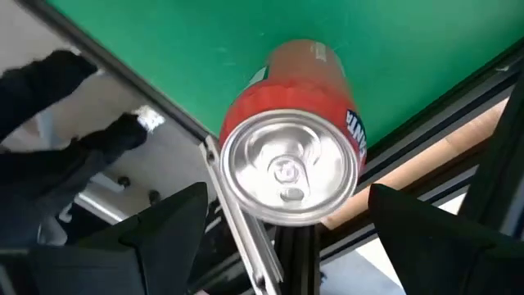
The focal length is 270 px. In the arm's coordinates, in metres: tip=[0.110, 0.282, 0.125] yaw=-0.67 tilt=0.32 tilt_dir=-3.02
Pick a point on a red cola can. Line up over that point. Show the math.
Red cola can: at (293, 133)
Spot straight below the gripper: (290, 186)
Gap right in the picture ≈ 0.000 m
Gap up in the picture ≈ 0.023 m
Picture right, in the arm's axes = (cos(yaw), sin(yaw)) = (cos(-0.67), sin(-0.67)) = (0.784, -0.621)
Picture up, in the arm's axes = (-sin(yaw), cos(yaw)) = (0.621, 0.784)
Move = gap right * picture right + gap up * picture up = 0.000 * (0.784, -0.621) + 0.023 * (0.621, 0.784) = (0.014, 0.018) m
Target = tip + move = (0.110, 0.282) + (0.014, 0.018) = (0.124, 0.300) m
Distance to move = sqrt(0.014^2 + 0.018^2) = 0.023 m
Lined up before the move (within 0.02 m)? 0.023 >= 0.02, so no
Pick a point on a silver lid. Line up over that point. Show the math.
Silver lid: at (290, 164)
Spot straight below the gripper: (290, 186)
Gap right in the picture ≈ -0.001 m
Gap up in the picture ≈ 0.011 m
Picture right, in the arm's axes = (cos(yaw), sin(yaw)) = (cos(-0.67), sin(-0.67)) = (0.784, -0.621)
Picture up, in the arm's axes = (-sin(yaw), cos(yaw)) = (0.621, 0.784)
Move = gap right * picture right + gap up * picture up = -0.001 * (0.784, -0.621) + 0.011 * (0.621, 0.784) = (0.006, 0.009) m
Target = tip + move = (0.110, 0.282) + (0.006, 0.009) = (0.116, 0.291) m
Distance to move = sqrt(0.006^2 + 0.009^2) = 0.011 m
Lined up before the move (within 0.02 m)? 0.011 < 0.02, so yes
